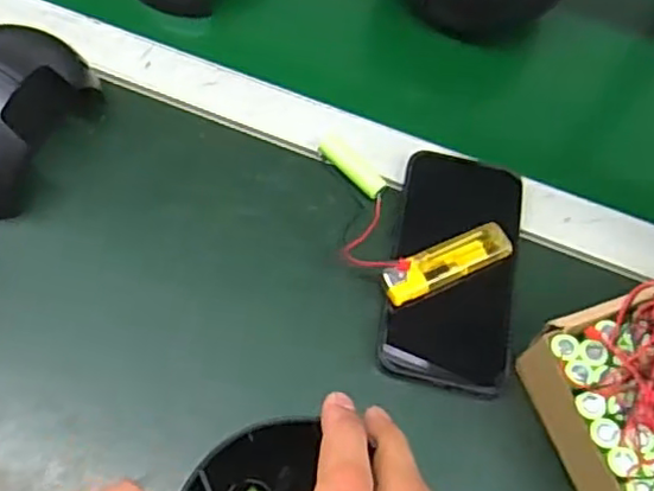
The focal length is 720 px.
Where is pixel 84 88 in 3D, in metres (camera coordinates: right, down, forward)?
(-0.160, -0.104, 0.459)

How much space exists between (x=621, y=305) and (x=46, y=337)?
1.015 feet

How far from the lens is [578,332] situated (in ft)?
1.238

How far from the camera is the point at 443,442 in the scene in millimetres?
394

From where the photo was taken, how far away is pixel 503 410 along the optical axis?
15.77 inches

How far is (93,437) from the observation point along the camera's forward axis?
1.242 ft

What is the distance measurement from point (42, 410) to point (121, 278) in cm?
8.4

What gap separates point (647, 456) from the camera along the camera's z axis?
1.166 ft

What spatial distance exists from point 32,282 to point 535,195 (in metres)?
0.313

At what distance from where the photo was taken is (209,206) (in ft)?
1.412

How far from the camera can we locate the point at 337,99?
0.631m

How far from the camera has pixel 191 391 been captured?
15.46 inches

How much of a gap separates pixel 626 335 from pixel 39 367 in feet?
1.018

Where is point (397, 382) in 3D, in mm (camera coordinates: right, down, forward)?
(37, 74, 402)

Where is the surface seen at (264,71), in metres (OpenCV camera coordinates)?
(-0.056, -0.152, 0.616)

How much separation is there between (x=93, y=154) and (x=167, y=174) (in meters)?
0.050

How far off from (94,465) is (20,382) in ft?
0.206

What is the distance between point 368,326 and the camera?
411mm
